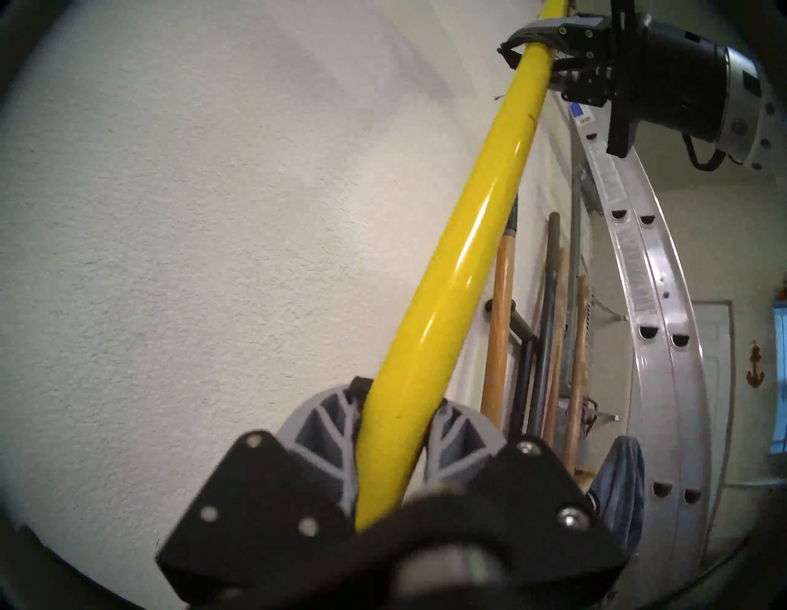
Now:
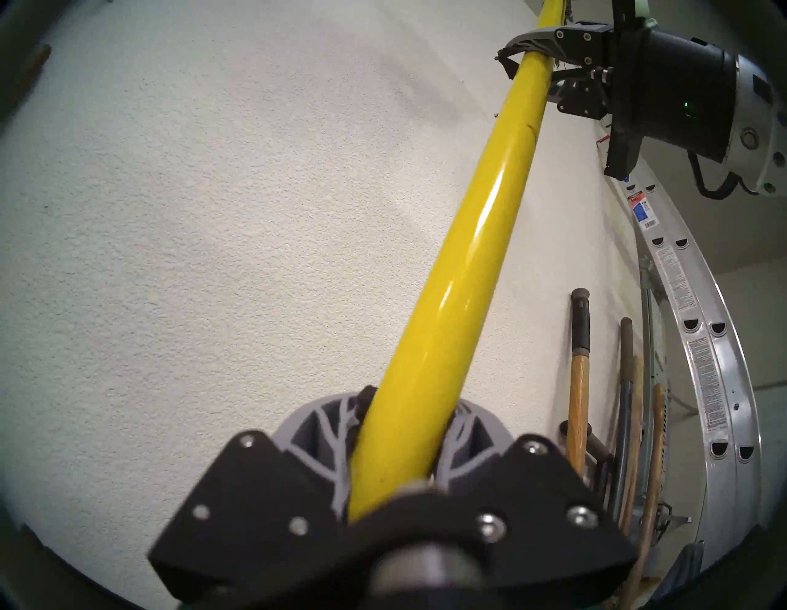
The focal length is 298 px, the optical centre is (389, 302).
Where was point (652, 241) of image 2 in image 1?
[587, 138]
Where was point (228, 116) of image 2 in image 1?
out of view
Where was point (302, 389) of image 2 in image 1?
[192, 237]
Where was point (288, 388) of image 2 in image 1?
[175, 235]
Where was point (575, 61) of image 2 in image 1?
moved
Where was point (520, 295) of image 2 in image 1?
[448, 168]
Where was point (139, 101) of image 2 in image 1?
out of view
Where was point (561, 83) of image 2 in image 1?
moved
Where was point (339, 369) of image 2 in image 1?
[237, 218]
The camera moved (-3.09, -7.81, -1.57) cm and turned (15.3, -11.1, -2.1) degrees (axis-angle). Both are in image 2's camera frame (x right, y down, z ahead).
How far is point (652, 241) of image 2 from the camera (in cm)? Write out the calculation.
Match in image 1: (587, 138)
Lens distortion: too large to triangulate
Depth ≈ 76.9 cm
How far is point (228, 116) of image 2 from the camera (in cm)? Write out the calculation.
Match in image 1: out of view, so can't triangulate
Depth ≈ 29.5 cm
